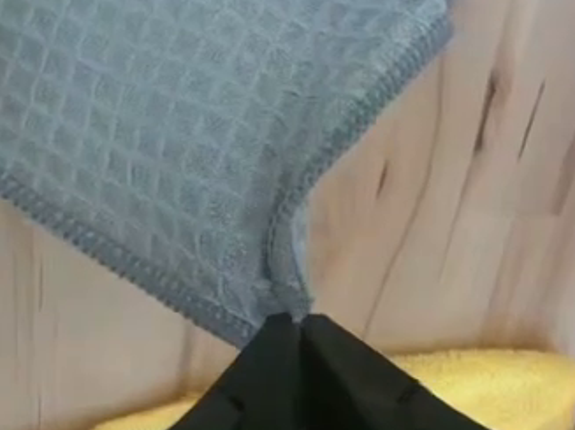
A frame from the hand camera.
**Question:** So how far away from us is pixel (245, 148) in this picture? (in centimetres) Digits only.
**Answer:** 14

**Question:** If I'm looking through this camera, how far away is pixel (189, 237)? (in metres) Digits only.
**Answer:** 0.13

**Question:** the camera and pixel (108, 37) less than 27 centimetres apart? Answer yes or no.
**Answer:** Yes

